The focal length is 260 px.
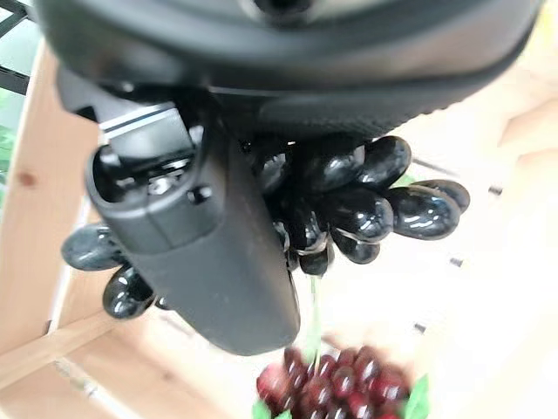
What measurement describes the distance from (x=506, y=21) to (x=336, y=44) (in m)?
0.033

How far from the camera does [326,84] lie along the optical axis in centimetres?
5.1

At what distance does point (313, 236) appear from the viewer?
9.6cm

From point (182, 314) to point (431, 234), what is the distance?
83 millimetres

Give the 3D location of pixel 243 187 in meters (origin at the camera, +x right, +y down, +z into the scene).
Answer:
(-0.008, -0.007, 0.062)

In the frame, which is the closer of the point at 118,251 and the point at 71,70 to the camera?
the point at 71,70

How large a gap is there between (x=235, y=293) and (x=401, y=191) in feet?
0.223

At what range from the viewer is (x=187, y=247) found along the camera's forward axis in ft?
0.187

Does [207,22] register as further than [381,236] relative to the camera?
No

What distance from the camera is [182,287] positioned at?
0.065 metres

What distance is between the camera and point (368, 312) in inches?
10.36

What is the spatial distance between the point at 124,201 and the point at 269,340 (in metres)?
0.068

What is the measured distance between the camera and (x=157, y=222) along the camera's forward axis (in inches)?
2.07

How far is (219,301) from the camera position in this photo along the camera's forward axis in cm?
7.1

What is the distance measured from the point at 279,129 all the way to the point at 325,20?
3.7 centimetres

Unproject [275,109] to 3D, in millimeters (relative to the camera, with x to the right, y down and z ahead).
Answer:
(0, -25, 61)

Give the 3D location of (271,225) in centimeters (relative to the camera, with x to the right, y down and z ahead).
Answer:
(-0.2, 0.3, 7.8)

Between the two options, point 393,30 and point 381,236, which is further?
point 381,236

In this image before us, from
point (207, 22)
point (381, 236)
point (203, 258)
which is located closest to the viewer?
point (207, 22)

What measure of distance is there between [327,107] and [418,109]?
2.2cm

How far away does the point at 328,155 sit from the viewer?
83mm

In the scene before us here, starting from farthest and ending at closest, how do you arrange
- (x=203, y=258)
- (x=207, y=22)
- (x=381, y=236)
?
(x=381, y=236)
(x=203, y=258)
(x=207, y=22)

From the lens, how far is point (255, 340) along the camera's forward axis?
9.0 centimetres
